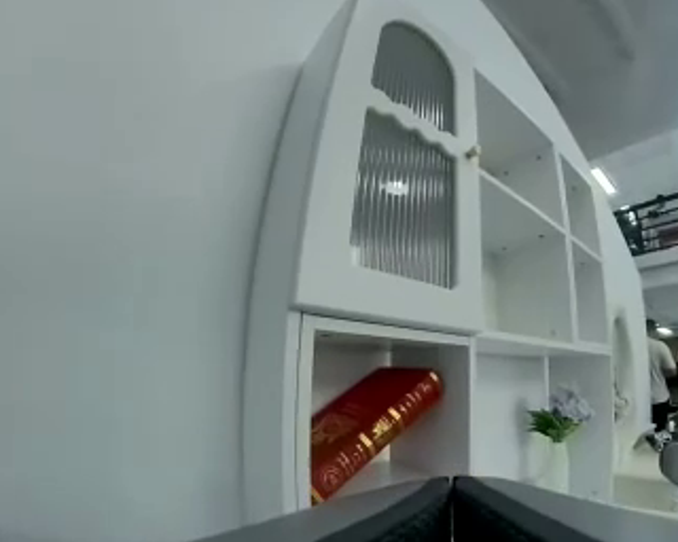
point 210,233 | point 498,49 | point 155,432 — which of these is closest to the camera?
point 155,432

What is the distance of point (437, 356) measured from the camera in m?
0.516

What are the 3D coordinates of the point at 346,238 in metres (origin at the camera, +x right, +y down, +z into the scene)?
(0.008, -0.039, 0.391)

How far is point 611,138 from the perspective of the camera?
3426 mm

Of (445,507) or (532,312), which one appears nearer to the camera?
(445,507)

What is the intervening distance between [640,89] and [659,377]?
380.4cm

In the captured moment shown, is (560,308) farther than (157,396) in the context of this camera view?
Yes

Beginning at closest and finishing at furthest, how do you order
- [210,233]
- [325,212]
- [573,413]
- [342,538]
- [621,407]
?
[342,538], [325,212], [210,233], [573,413], [621,407]

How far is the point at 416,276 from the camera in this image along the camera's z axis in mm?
431

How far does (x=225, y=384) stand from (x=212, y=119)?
1.595ft

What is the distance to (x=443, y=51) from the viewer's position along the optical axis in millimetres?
593

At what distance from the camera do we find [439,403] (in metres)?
0.490

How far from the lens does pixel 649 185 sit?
328.8 centimetres

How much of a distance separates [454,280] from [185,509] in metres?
0.561

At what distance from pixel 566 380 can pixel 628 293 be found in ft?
4.958

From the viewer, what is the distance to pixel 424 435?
50.5 cm

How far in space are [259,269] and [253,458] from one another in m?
0.291

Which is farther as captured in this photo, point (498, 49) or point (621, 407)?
point (498, 49)

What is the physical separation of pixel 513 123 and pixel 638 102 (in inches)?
176.00

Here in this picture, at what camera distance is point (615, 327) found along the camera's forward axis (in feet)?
4.366

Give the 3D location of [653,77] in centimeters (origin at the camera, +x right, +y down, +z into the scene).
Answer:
(371.1, -281.3, 261.8)

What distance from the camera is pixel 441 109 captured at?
54.4 cm

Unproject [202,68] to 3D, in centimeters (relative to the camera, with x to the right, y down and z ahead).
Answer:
(-29.7, -41.4, 63.8)
